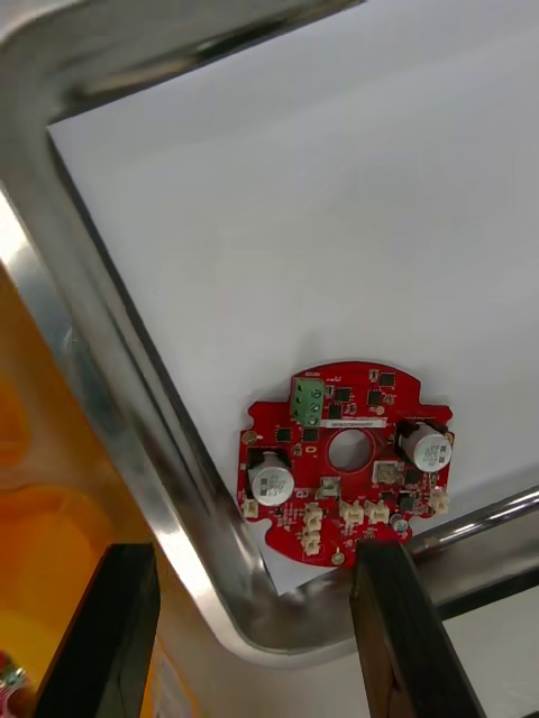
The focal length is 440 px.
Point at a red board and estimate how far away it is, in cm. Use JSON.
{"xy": [308, 465], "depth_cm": 18.0}
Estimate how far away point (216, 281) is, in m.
0.160
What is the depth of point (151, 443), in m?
0.154
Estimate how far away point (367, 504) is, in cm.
18.5
